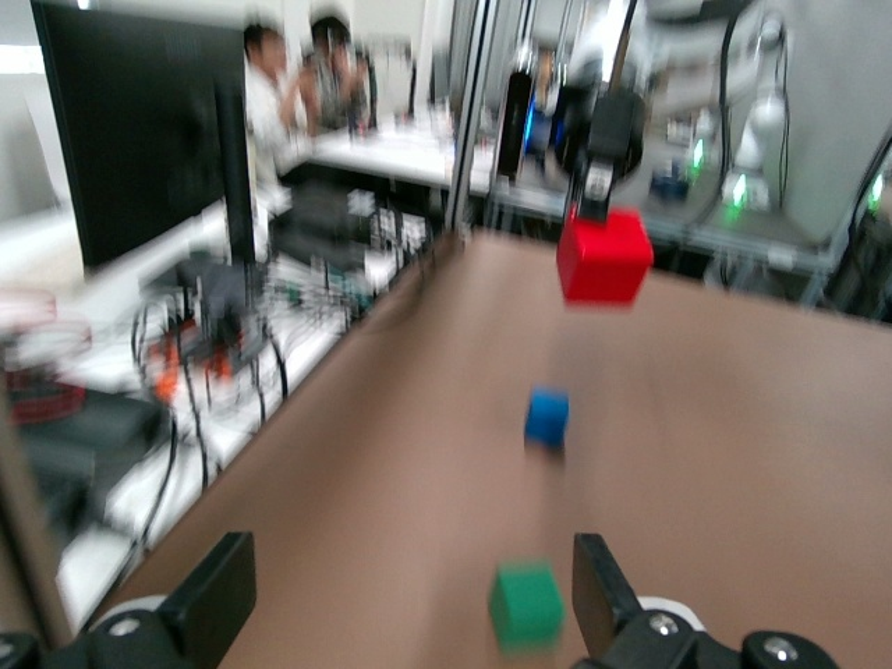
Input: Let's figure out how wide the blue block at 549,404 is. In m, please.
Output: 0.049
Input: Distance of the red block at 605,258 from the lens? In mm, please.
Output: 400
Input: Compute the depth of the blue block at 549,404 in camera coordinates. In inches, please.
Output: 27.0
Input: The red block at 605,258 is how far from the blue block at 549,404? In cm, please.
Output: 31.9
